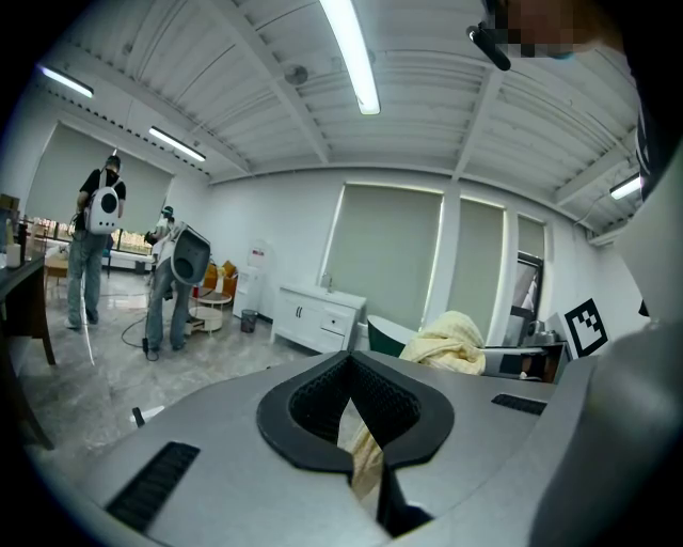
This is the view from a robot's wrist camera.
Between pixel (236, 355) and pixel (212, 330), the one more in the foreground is pixel (236, 355).
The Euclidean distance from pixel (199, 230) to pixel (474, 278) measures 5.92 m.
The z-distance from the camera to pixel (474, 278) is 1.84 m.
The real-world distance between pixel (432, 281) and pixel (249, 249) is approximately 2.73 m.
